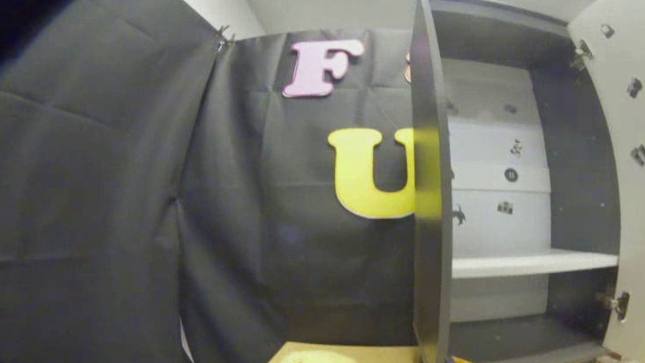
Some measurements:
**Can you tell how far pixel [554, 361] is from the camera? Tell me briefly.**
The camera sees pixel [554, 361] at a depth of 26.5 cm.

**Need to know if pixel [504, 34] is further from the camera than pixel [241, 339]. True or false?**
false

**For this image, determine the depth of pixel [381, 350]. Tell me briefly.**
The camera sees pixel [381, 350] at a depth of 66.7 cm.

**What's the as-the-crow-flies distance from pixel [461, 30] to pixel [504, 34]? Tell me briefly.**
The 3D distance between pixel [461, 30] and pixel [504, 34] comes to 10.8 cm.

